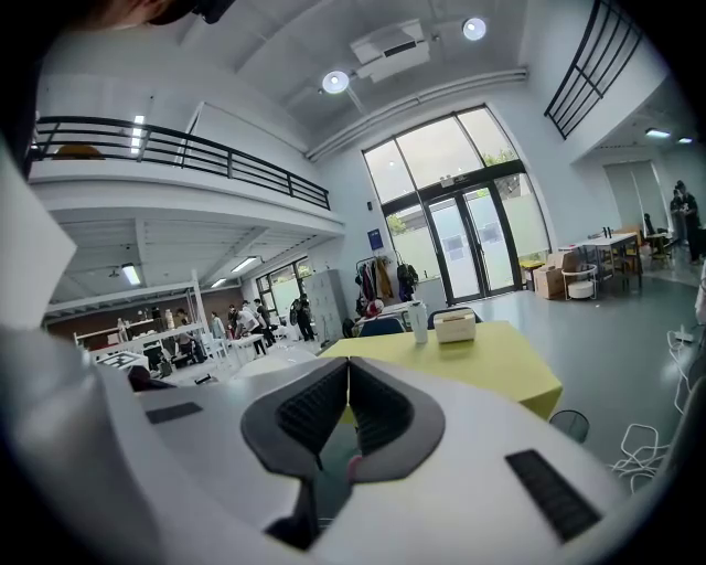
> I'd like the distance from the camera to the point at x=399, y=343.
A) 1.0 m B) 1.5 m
A) 1.0 m
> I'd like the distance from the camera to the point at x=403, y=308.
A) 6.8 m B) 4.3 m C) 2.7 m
C) 2.7 m
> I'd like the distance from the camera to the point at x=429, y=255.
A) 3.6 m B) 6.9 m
A) 3.6 m
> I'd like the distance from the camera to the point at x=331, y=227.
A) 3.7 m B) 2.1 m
A) 3.7 m
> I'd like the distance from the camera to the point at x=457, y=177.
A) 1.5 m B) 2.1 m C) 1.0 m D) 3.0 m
D) 3.0 m
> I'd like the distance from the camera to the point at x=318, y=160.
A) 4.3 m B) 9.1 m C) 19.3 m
A) 4.3 m
